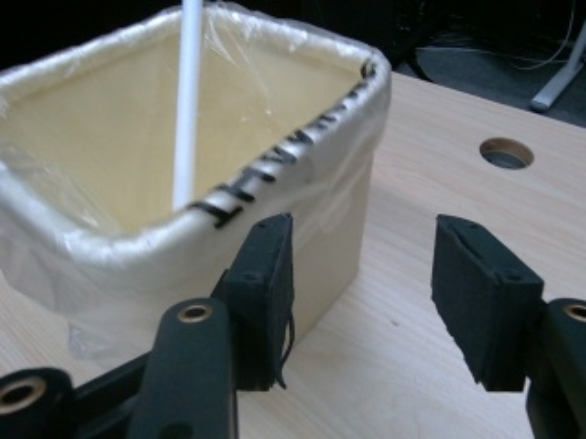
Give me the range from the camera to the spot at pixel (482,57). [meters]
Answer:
1.724 meters
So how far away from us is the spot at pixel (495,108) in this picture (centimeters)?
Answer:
40.9 centimeters
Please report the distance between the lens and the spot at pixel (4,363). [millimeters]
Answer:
265 millimeters
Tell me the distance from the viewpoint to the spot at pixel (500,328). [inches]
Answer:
2.7 inches
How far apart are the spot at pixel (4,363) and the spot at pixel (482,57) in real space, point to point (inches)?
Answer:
77.6 inches
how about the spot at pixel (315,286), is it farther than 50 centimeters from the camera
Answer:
nope
